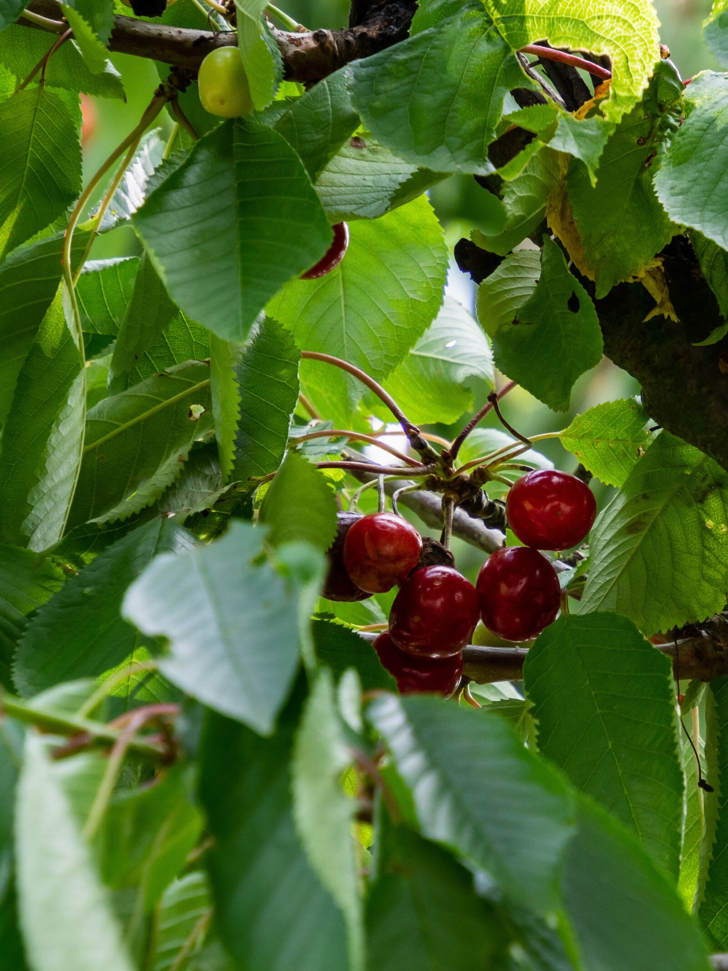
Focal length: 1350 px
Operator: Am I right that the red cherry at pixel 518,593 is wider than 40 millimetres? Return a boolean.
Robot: false
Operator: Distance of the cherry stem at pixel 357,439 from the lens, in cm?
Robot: 35.5 centimetres
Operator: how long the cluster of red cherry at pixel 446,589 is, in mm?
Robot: 65 millimetres
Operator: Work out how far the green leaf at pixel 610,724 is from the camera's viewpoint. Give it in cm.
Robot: 28.8 centimetres
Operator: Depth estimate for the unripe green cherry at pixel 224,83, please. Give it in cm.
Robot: 28.2 centimetres
